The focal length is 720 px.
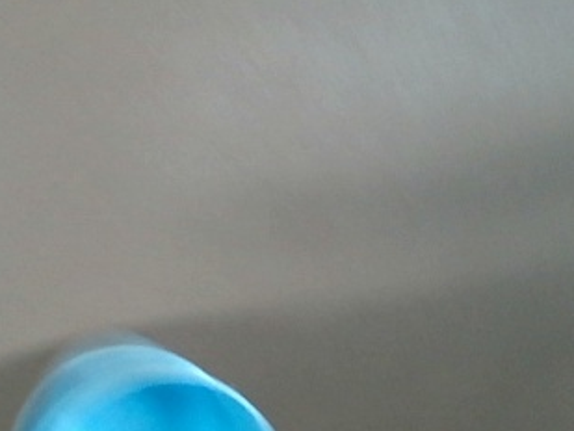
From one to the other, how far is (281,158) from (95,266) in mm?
96

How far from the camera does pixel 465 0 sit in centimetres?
35.6

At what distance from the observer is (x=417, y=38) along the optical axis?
34.9cm

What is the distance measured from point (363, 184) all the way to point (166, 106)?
0.099 meters

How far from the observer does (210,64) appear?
12.49 inches

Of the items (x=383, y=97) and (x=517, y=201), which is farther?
(x=517, y=201)

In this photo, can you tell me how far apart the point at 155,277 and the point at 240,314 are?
4.3 cm

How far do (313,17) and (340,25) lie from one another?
0.014 m

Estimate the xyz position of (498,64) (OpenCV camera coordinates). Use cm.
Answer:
(10.0, -7.3, 36.3)

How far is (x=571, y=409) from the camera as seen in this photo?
15.16 inches

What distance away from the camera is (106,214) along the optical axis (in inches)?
12.02

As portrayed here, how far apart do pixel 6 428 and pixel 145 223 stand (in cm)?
10.7

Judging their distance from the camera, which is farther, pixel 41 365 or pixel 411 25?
pixel 411 25

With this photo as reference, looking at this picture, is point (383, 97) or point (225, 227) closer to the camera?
point (225, 227)

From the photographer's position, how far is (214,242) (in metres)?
0.321

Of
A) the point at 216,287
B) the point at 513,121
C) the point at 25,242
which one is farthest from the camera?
the point at 513,121

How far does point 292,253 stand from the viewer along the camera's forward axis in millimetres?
334

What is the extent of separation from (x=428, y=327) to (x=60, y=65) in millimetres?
209

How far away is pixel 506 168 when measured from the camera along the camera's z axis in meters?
0.367

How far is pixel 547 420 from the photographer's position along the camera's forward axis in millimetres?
381

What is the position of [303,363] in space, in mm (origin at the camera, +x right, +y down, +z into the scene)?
(7, 68, 338)

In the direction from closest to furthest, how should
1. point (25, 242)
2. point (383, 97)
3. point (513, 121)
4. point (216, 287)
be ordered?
1. point (25, 242)
2. point (216, 287)
3. point (383, 97)
4. point (513, 121)

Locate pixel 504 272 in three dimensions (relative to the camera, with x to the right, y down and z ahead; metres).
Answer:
(0.104, 0.027, 0.369)
